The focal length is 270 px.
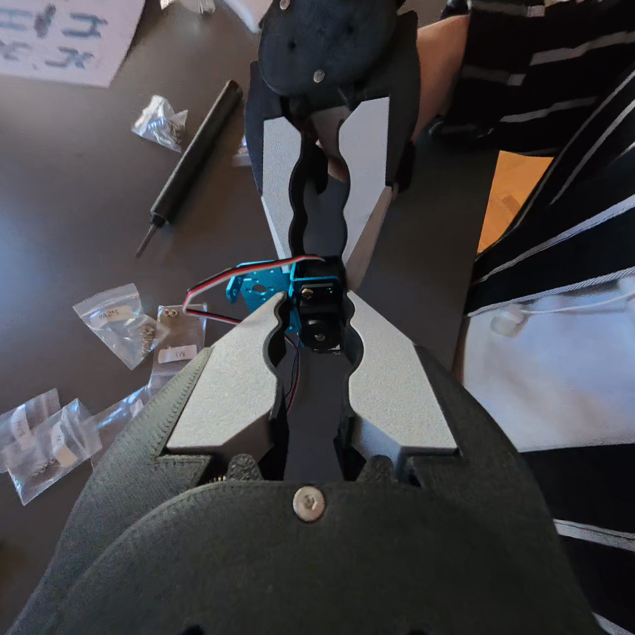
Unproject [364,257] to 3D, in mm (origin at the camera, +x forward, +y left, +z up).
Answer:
(149, -26, 34)

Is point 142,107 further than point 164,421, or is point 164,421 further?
point 142,107

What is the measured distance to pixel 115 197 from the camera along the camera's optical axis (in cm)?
23.8

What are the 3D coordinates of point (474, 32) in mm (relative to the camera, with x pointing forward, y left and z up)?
(172, -102, 184)

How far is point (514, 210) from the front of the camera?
138.0cm

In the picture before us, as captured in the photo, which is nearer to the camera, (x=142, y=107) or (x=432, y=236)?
(x=432, y=236)

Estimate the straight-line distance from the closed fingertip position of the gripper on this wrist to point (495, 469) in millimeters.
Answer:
113

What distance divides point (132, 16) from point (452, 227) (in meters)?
0.414

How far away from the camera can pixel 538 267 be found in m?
0.146

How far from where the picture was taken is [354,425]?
0.232 feet

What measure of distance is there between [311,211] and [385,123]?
10.5 centimetres

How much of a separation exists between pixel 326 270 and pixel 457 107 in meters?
0.183

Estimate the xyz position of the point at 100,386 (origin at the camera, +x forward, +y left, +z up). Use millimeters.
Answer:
(194, 158, -50)

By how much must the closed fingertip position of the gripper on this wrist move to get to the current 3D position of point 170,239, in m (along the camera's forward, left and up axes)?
(0.072, 0.124, 0.051)

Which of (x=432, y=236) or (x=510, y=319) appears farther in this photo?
(x=432, y=236)

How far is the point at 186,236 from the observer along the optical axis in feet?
0.739

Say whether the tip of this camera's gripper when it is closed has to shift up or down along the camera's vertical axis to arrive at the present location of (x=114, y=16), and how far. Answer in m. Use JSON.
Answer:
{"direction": "up", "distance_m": 0.318}

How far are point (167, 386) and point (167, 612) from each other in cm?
5.2

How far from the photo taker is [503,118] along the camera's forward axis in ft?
0.692

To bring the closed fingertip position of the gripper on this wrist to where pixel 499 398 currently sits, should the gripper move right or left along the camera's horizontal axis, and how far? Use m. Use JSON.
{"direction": "right", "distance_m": 0.105}

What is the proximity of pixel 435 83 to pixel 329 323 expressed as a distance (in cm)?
17.9

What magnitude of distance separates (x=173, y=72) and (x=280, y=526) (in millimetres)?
397

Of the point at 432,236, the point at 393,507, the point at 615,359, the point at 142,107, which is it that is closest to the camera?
the point at 393,507

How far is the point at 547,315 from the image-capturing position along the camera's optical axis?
0.137 m

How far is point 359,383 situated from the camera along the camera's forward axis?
80 millimetres

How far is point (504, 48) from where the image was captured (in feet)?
0.580

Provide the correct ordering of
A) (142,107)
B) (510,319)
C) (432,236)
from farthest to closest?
(142,107)
(432,236)
(510,319)
